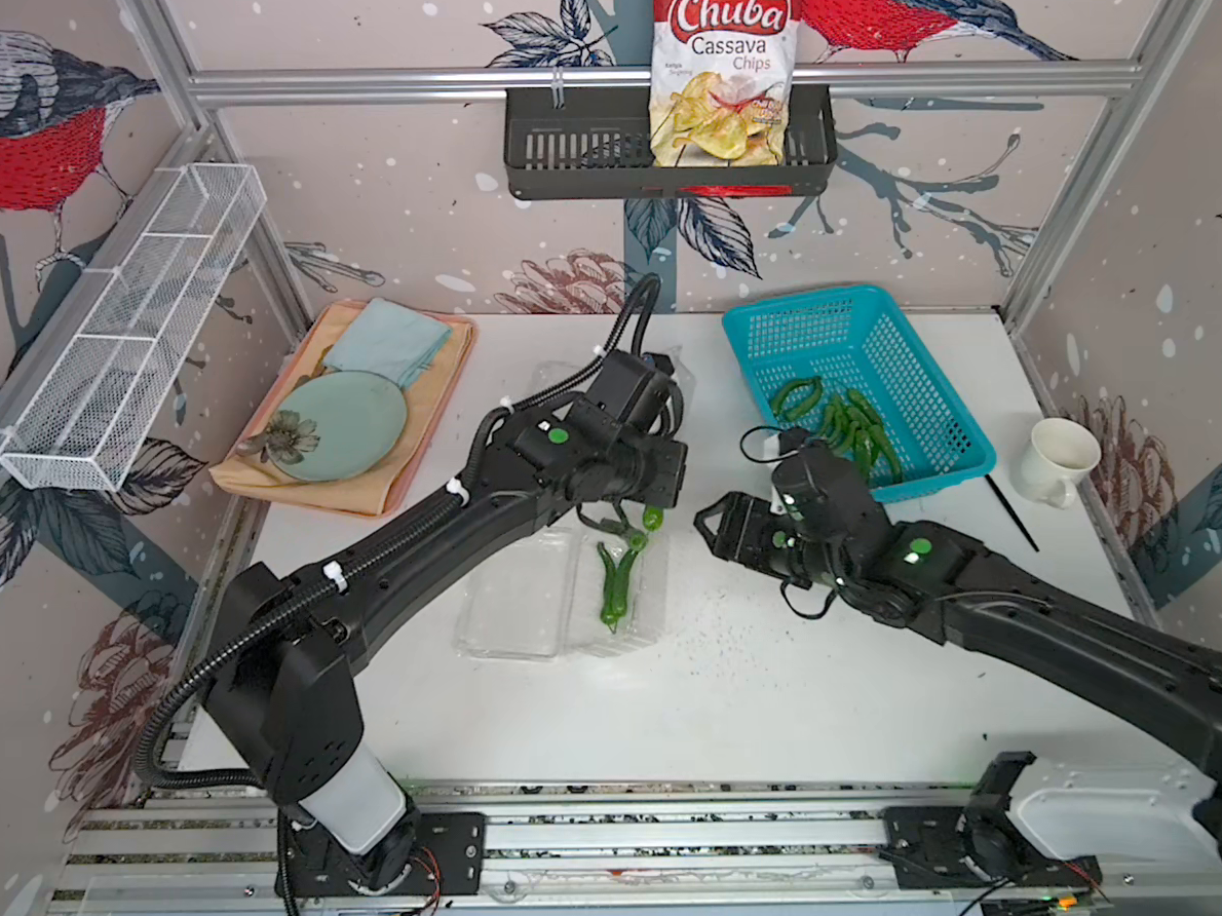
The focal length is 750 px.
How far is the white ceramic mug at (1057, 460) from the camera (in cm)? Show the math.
Opposite edges: (1038, 498), (1076, 422)
Real span ≈ 11.1 cm
Span in the image = √((1076 − 1038)² + (498 − 422)²) = 85 px
Distance = focal length × real span ÷ span in the image = 750 × 11.1 ÷ 85 = 97.9 cm
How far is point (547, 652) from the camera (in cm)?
87.8
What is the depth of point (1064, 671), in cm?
49.3
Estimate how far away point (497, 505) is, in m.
0.52
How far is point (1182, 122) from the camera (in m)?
0.90
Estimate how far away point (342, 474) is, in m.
1.01
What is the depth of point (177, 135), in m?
0.95
